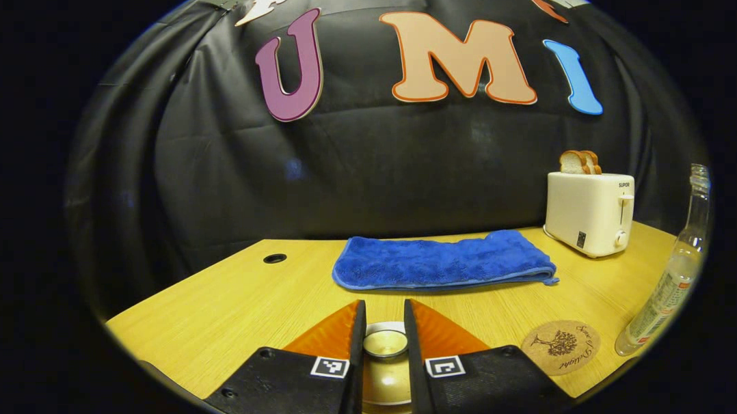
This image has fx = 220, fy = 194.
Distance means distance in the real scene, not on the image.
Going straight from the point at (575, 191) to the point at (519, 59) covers 14 in.
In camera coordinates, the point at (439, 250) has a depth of 13 in.
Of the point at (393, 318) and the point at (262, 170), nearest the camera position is the point at (393, 318).
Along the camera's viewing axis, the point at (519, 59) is 12 in out.
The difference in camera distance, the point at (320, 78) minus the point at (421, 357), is 11 in.
